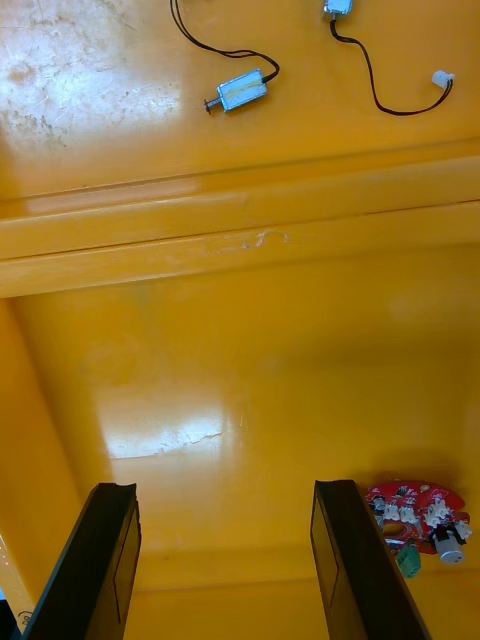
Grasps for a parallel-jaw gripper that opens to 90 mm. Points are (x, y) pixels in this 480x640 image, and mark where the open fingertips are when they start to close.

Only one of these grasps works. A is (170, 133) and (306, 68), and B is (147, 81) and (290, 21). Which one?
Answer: A

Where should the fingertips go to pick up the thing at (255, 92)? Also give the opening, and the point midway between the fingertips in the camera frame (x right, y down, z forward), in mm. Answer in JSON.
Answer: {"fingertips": [[220, 57], [246, 132]], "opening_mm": 34, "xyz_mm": [2, -101, 184]}

